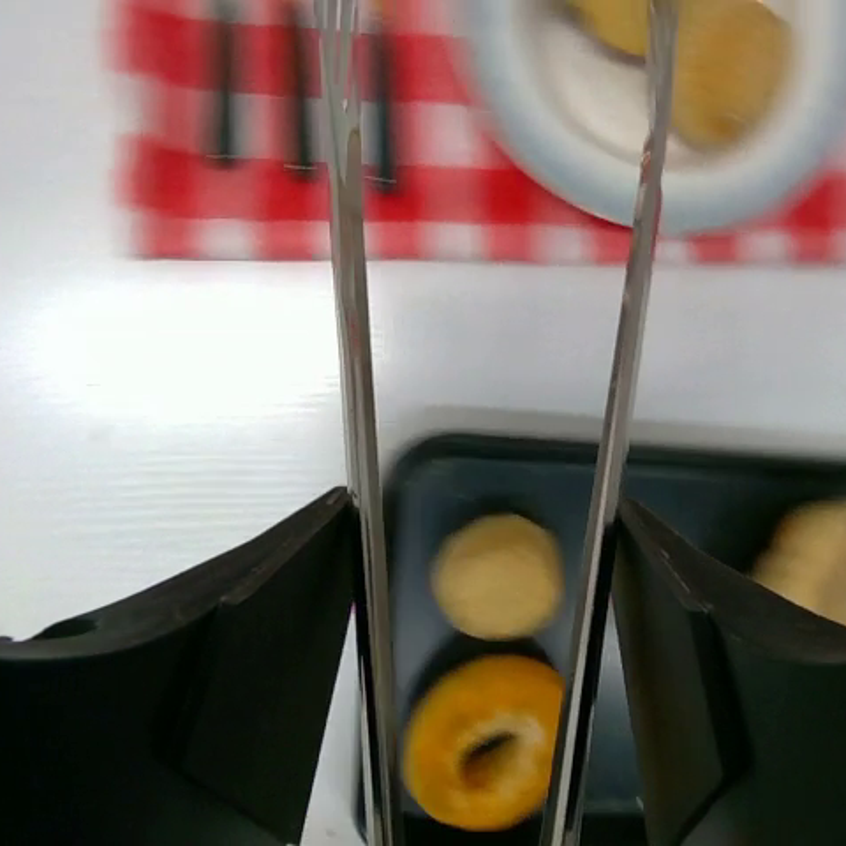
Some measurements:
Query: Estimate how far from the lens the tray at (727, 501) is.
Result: About 15.9 inches from the camera.
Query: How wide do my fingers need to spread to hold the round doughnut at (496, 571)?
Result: The round doughnut at (496, 571): about 2.6 inches.
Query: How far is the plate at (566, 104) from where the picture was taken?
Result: 13.7 inches or so.
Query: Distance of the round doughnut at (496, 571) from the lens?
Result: Approximately 13.7 inches.
